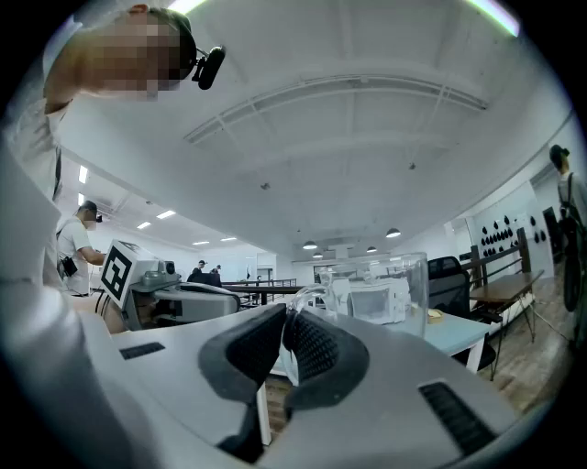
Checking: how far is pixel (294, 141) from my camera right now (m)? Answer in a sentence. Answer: The range from the camera to pixel (294, 141) is 2.357 meters.
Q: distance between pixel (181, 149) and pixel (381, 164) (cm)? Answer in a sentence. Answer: The Euclidean distance from pixel (181, 149) to pixel (381, 164) measures 413.9 centimeters.
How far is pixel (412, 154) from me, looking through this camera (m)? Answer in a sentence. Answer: The z-distance from the camera to pixel (412, 154) is 2.360 meters.
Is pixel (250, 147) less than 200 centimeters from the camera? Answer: No.
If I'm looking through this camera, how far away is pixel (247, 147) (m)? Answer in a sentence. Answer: Seen from the camera, pixel (247, 147) lies at a depth of 2.344 meters.
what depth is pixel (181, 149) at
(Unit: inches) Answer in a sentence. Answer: In this image, the depth of pixel (181, 149) is roughly 67.0 inches.
